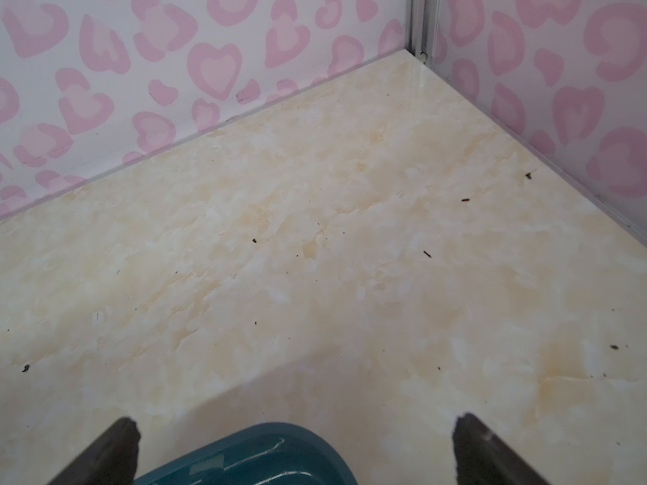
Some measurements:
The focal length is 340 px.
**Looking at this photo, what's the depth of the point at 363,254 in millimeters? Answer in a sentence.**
The distance between the camera and the point at 363,254 comes out to 324 millimeters.

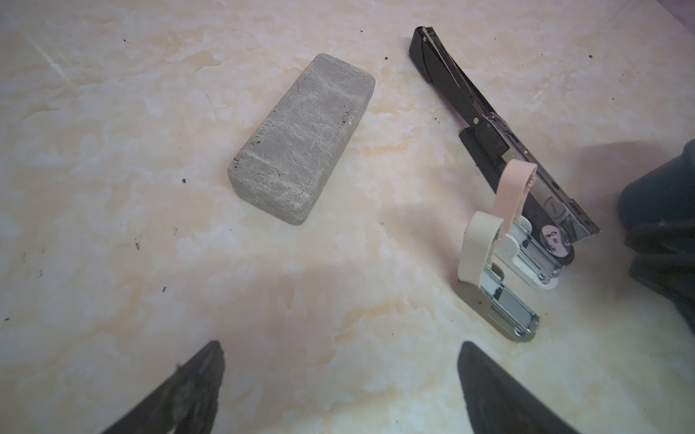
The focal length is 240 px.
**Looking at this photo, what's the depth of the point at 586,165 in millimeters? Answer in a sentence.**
The distance between the camera and the point at 586,165 comes out to 276 millimeters.

